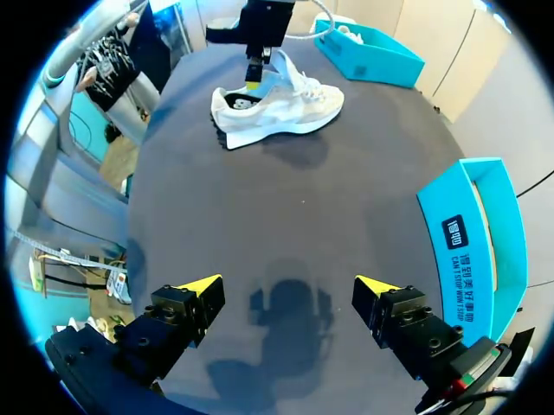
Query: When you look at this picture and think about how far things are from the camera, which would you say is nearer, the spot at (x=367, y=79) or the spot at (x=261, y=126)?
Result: The spot at (x=261, y=126).
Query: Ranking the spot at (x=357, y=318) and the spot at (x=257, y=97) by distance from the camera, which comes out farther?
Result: The spot at (x=257, y=97).
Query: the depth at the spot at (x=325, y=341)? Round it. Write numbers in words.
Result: Twenty-four centimetres.
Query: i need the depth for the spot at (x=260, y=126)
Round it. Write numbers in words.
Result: Thirty-two centimetres.
